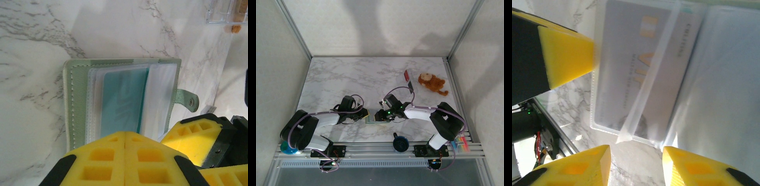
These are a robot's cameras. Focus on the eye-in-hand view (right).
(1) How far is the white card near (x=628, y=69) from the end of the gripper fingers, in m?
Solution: 0.053
